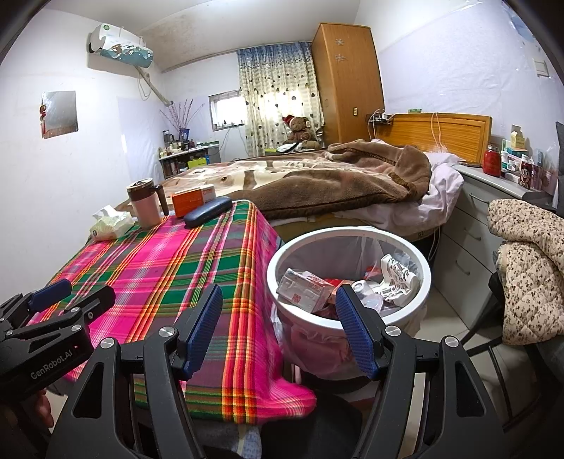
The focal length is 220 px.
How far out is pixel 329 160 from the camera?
1590 millimetres

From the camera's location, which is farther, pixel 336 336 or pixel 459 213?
pixel 459 213

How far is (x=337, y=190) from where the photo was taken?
2.510ft

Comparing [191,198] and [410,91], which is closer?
[191,198]

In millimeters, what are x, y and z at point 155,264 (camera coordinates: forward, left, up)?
(367, 230, -58)

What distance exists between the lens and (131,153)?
5.982 feet

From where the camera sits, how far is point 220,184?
1160 mm

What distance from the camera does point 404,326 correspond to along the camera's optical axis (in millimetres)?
202

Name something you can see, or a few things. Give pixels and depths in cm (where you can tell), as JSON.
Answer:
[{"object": "flattened carton", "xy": [307, 289], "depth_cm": 23.8}, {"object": "quilted jacket", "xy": [528, 267]}, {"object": "white-rimmed trash bin", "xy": [279, 261], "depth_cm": 33.5}, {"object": "plaid-covered table", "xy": [158, 267], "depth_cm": 35.8}, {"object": "drawer cabinet", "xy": [469, 247]}]

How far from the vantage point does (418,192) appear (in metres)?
0.668

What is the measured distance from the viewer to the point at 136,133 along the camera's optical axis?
1.861m

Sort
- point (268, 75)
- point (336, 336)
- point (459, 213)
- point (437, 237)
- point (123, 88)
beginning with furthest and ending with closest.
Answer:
point (268, 75), point (123, 88), point (437, 237), point (459, 213), point (336, 336)

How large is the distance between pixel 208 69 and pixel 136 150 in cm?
151.6

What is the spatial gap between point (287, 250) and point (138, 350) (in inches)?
11.96

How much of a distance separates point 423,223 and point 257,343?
70.8 centimetres

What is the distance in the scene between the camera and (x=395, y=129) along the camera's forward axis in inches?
60.63

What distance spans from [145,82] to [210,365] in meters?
3.056

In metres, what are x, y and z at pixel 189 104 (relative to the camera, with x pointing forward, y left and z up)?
(2.467, 1.209, 1.809)
